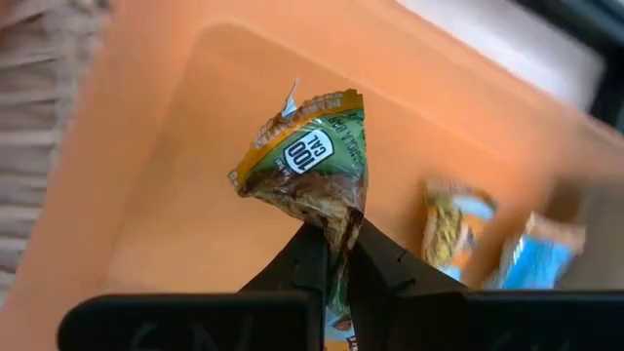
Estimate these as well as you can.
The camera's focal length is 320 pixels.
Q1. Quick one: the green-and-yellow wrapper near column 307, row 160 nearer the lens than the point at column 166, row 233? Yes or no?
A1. Yes.

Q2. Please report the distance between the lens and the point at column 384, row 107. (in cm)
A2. Around 17.2 cm.

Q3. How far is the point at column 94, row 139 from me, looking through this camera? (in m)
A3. Around 0.140 m.

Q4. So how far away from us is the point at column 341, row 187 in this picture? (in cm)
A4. Around 8.3 cm.

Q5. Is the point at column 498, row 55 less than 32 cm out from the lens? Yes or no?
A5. Yes.

